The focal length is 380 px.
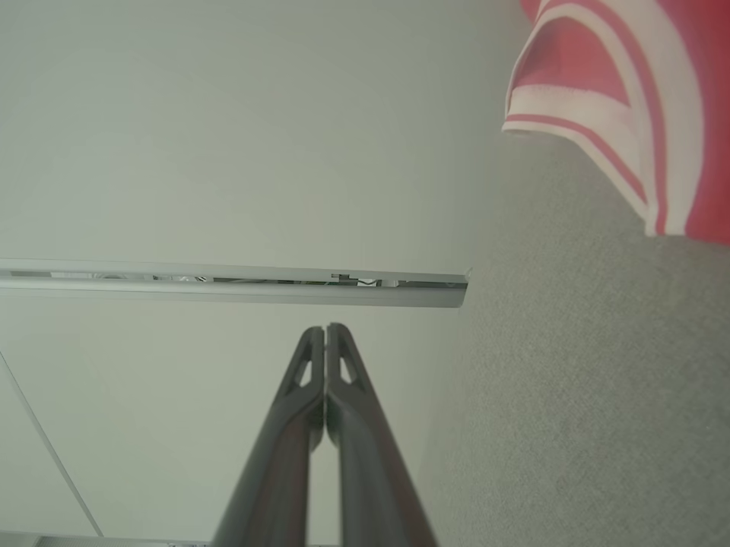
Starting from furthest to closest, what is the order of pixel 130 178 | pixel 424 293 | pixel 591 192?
pixel 424 293
pixel 130 178
pixel 591 192

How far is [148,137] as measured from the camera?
0.55 metres

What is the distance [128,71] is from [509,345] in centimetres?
59.9

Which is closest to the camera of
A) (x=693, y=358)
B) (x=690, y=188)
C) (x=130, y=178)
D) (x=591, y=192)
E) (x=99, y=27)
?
(x=690, y=188)

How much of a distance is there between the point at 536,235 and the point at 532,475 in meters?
0.16

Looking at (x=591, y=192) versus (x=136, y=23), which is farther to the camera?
(x=136, y=23)

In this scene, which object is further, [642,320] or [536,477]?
[536,477]

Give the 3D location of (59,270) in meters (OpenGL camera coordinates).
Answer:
(-0.553, 0.005, -0.618)

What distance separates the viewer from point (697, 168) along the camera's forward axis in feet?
0.39

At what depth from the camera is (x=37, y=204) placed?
0.58 metres

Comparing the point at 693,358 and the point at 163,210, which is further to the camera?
the point at 163,210

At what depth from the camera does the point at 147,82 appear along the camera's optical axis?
50.7 cm

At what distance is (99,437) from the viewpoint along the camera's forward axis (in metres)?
0.81

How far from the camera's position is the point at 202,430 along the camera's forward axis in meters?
0.83

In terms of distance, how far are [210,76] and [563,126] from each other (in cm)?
50.1

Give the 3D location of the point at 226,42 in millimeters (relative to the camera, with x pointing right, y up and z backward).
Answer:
(-189, 319, -494)

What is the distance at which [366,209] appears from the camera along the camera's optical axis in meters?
0.64

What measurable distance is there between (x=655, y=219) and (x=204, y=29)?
0.56 metres

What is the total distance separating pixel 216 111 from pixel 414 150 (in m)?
0.31

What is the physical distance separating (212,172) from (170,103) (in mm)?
114

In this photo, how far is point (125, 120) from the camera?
530mm

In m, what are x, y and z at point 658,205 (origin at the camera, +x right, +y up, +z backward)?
(0.096, 0.022, -0.131)

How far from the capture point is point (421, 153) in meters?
0.60
